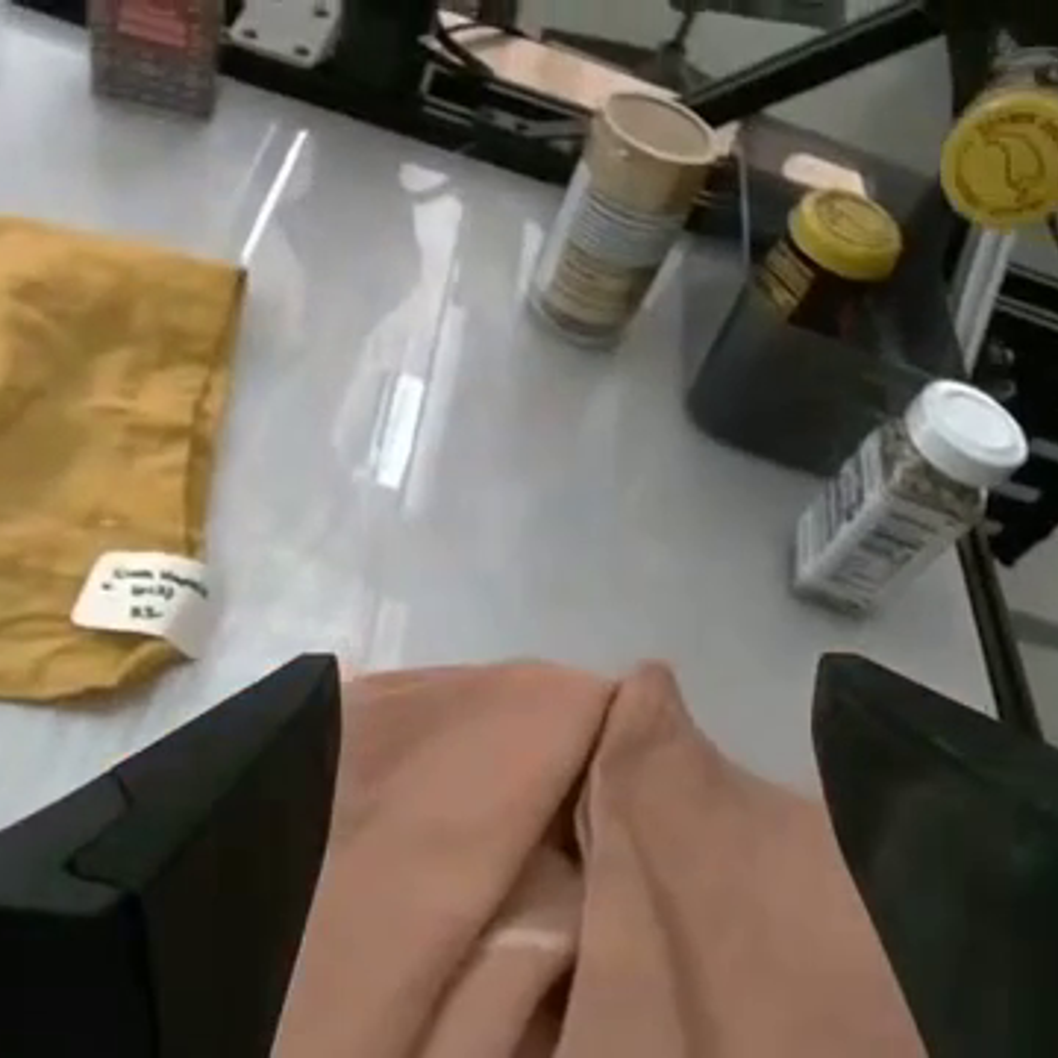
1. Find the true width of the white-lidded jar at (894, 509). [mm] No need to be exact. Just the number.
52
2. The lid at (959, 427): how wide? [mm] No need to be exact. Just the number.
45
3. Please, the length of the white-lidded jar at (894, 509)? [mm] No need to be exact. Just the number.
111
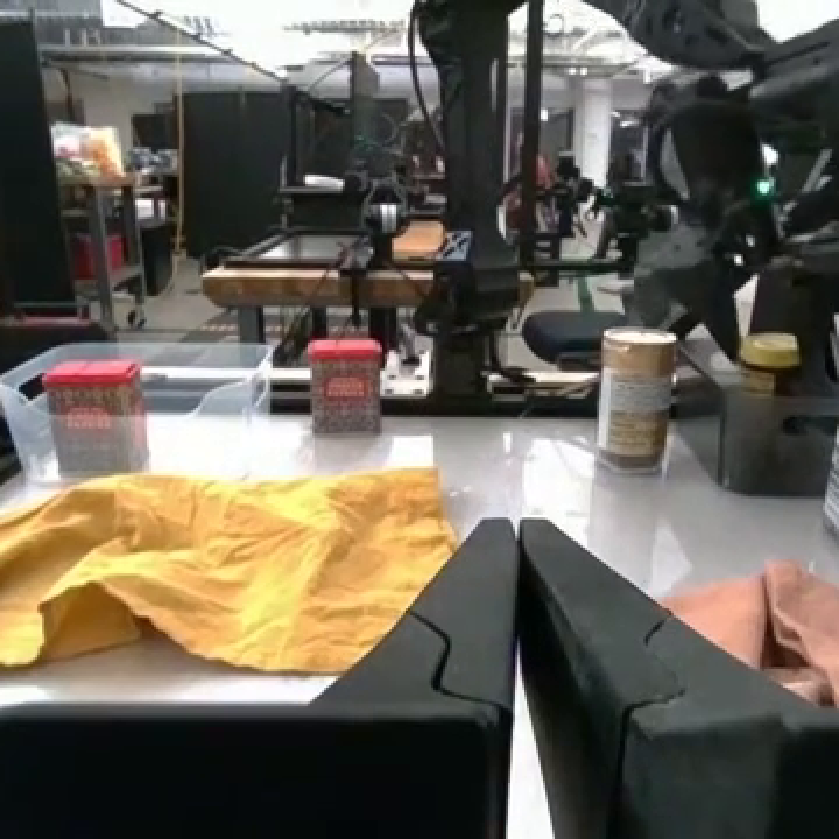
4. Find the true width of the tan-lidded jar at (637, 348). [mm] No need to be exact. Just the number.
56
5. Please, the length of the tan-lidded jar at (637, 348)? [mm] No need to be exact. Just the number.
116
